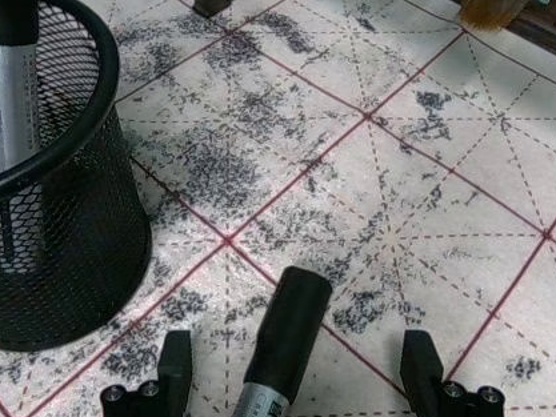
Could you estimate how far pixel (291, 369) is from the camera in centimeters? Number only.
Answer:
17.8
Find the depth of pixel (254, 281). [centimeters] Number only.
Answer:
21.2
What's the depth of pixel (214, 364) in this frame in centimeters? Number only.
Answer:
19.3
